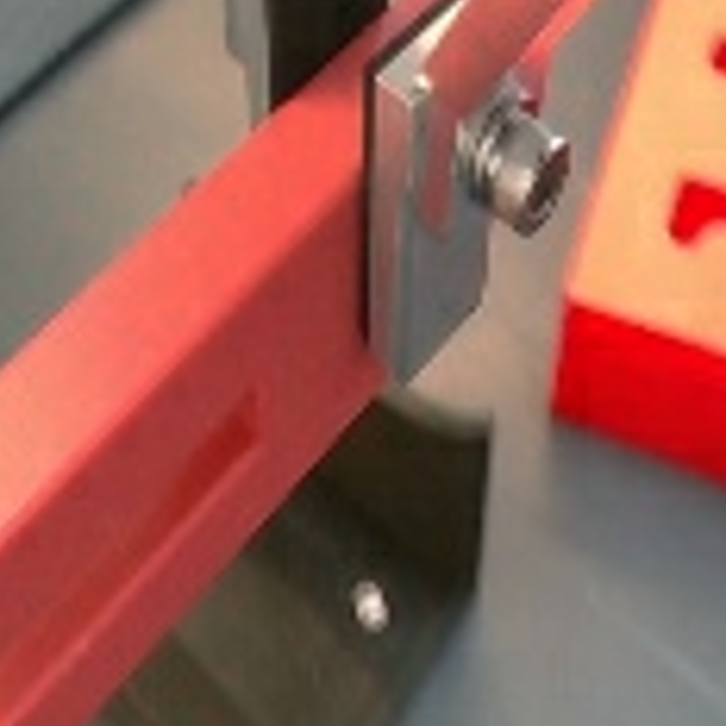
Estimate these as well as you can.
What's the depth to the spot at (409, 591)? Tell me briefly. I'd say 325 millimetres.
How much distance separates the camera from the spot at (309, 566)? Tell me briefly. 331 millimetres from the camera.
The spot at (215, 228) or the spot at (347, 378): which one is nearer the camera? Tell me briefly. The spot at (215, 228) is closer.
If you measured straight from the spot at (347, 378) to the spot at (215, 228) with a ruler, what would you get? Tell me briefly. Best guess: 32 millimetres.
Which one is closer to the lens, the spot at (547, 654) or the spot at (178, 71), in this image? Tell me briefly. Pretty sure it's the spot at (547, 654).
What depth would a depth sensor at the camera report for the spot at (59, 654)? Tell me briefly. About 135 millimetres.
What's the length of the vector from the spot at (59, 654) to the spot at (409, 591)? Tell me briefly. Looks like 201 millimetres.
